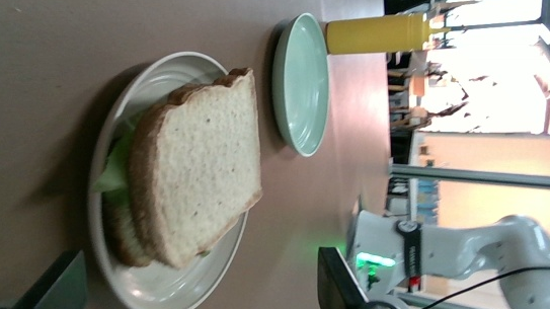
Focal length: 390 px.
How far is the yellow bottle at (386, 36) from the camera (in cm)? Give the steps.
Real size ≈ 6.1 cm
Edges: (385, 16), (388, 52)
Apparent size = √((388 − 385)² + (52 − 16)²) = 36 px
Depth = focal length × real size ÷ apparent size = 390 × 6.1 ÷ 36 = 66.1 cm
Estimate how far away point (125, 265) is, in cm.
26.2
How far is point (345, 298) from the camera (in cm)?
11.4
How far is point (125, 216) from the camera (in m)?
0.242
